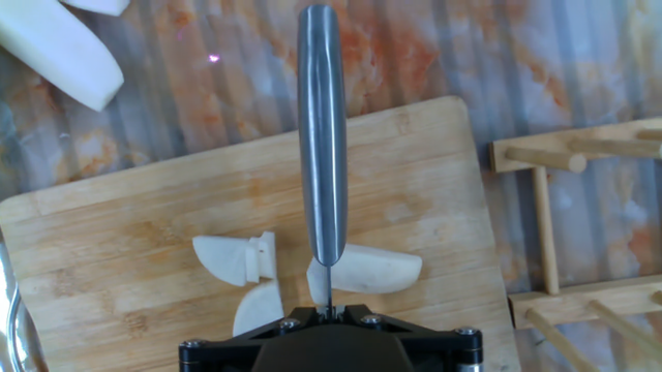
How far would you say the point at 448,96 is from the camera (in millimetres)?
317

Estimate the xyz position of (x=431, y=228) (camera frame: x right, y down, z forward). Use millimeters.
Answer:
(67, 25, 325)

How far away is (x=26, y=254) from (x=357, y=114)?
0.851ft

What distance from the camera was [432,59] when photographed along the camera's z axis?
1.081ft

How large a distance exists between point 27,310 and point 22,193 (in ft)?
0.291

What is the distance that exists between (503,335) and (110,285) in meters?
0.283

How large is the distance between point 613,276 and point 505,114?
143 mm

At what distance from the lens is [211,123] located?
1.114 ft

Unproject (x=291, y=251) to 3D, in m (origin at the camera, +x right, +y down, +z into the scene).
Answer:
(-0.031, 0.042, 0.330)

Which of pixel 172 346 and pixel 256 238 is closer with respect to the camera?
pixel 256 238

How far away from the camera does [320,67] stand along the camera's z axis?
152 millimetres

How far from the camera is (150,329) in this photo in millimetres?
340

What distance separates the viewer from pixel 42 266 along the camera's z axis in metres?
0.338

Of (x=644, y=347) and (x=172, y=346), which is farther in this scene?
(x=172, y=346)

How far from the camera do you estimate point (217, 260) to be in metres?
0.319

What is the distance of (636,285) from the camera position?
1.072 feet

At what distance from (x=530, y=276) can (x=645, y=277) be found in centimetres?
8.2

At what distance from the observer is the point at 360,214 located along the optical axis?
326 mm

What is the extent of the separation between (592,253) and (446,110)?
0.151 metres

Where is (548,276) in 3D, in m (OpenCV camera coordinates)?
(0.153, 0.060, 0.336)
